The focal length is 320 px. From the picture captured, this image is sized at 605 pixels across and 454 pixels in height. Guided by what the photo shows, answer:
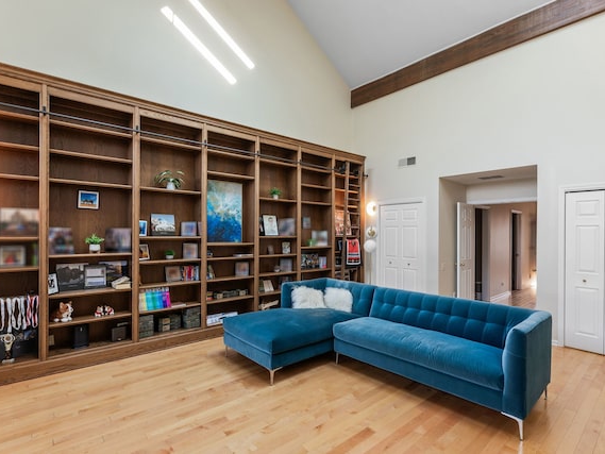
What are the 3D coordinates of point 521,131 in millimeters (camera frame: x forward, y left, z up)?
(4681, -3079, 1349)

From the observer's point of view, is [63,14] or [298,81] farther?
[298,81]

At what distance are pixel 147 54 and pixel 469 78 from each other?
472 centimetres

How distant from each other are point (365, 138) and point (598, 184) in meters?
3.70

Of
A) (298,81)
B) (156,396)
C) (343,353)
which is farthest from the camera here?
(298,81)

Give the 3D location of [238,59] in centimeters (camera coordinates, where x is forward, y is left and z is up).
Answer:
(493, 98, 257)

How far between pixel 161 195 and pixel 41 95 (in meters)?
1.59

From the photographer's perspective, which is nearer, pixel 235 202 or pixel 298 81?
pixel 235 202

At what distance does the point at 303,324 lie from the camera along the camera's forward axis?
3430mm

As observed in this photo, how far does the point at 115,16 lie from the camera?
3.79m

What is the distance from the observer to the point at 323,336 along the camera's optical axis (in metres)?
3.47

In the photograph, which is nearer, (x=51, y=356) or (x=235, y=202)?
(x=51, y=356)

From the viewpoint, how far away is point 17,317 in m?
3.07

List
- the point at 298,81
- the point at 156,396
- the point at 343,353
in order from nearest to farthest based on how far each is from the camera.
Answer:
the point at 156,396 → the point at 343,353 → the point at 298,81

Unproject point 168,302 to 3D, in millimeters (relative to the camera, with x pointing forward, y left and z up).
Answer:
(4087, 1714, -962)

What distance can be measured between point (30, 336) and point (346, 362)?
10.8ft

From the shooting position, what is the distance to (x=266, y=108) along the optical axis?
5.33 meters

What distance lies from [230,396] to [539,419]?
2.47 meters

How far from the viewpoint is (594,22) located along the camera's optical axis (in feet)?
13.5

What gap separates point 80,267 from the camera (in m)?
3.52

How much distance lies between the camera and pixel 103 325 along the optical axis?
3776 millimetres

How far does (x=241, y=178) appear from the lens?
15.9 feet

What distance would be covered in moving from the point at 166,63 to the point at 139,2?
2.34 ft
